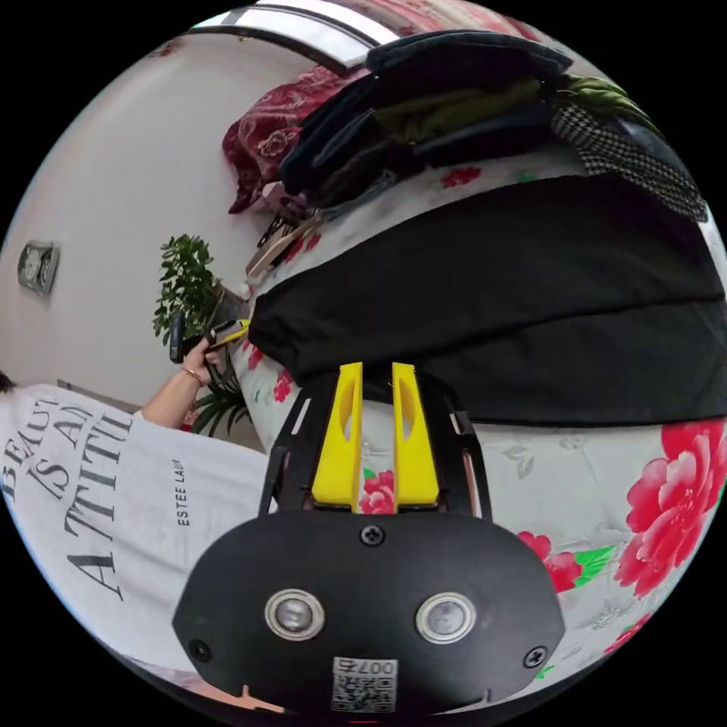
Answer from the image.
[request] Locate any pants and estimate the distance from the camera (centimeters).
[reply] column 530, row 302, 16.5 cm
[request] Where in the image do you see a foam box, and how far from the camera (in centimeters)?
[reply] No foam box in view, so I can't say.
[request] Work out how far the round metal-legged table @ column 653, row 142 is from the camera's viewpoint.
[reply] I can't tell, because I don't see any round metal-legged table.
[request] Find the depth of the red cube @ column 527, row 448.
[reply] I don't see a red cube.
